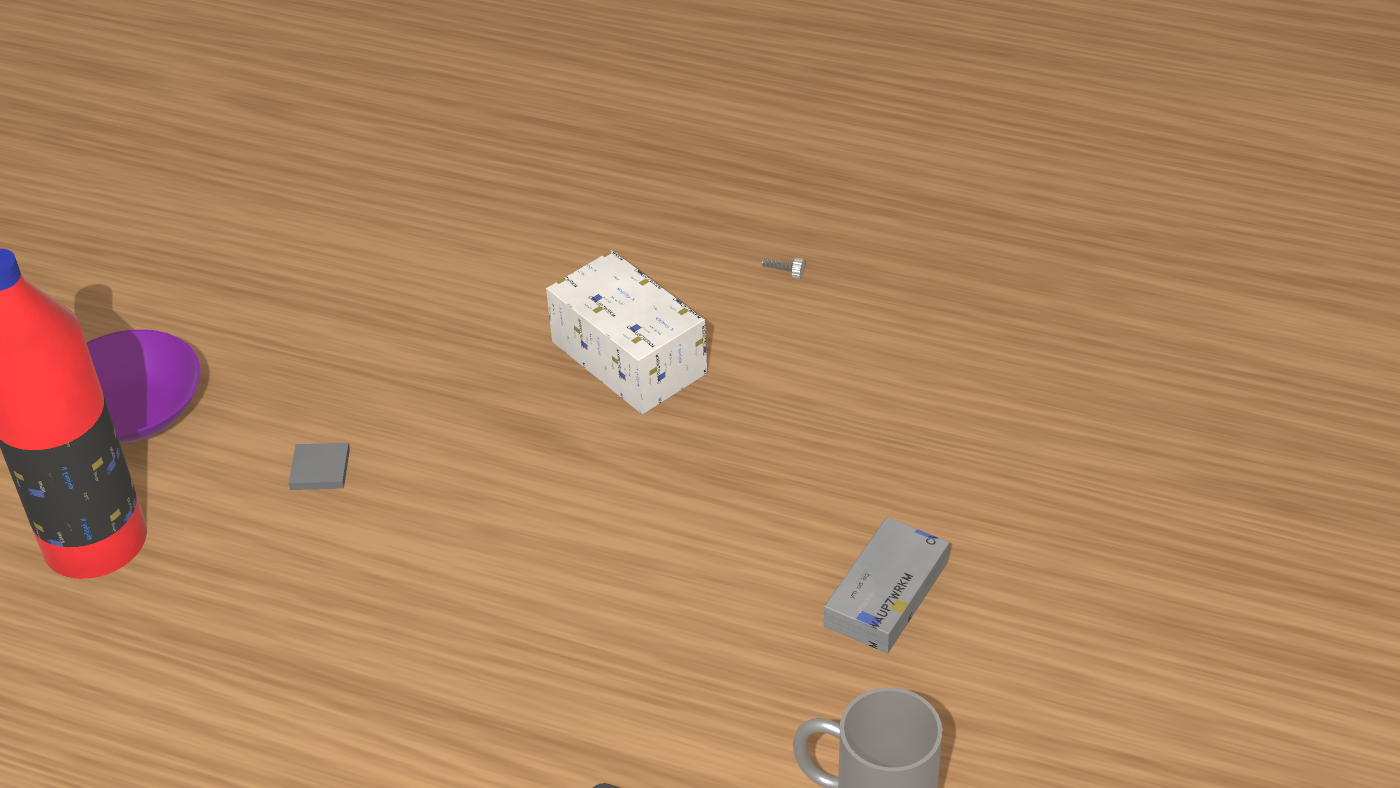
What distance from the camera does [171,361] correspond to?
6.156ft

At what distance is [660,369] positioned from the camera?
1817 mm

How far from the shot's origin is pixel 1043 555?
1704 mm

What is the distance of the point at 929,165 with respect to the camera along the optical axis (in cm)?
207.2

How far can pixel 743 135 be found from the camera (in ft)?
6.943

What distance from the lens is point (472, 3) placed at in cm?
230.1

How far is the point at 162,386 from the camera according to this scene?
1874 millimetres

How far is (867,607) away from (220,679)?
1.694ft

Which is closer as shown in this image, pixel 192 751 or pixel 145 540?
pixel 192 751

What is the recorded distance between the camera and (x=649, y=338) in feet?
5.927

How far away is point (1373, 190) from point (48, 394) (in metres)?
1.254

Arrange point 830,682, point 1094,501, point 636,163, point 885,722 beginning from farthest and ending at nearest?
point 636,163 > point 1094,501 > point 830,682 > point 885,722

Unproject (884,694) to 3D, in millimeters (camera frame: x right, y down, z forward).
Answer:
(131, 214, 1473)

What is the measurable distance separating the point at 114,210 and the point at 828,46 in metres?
0.763

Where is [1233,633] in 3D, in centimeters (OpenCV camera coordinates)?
(42.3, 19.0, 164.1)

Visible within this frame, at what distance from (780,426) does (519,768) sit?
1.355 feet

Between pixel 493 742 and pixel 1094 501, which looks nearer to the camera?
pixel 493 742
